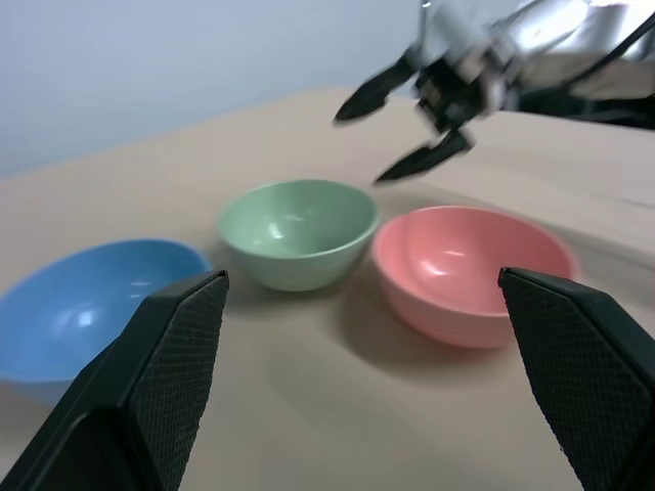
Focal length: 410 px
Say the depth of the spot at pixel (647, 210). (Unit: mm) 449 millimetres
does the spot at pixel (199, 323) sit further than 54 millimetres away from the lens Yep
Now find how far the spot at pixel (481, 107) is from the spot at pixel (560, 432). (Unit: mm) 297 millimetres
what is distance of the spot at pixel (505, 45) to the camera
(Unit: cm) 30.5 centimetres
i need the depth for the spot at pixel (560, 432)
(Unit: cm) 7.8 centimetres
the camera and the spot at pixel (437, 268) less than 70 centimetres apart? Yep
